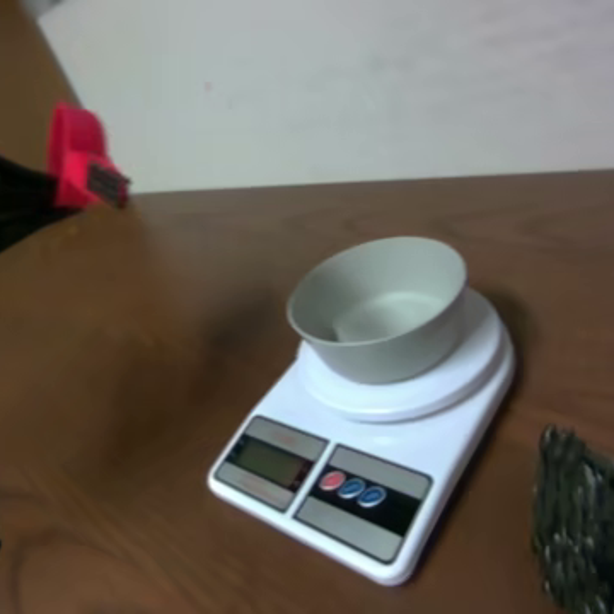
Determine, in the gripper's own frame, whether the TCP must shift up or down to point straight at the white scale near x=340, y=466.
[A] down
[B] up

[A] down

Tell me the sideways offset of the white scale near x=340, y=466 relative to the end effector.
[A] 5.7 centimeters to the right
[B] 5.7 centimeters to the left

[A] 5.7 centimeters to the right

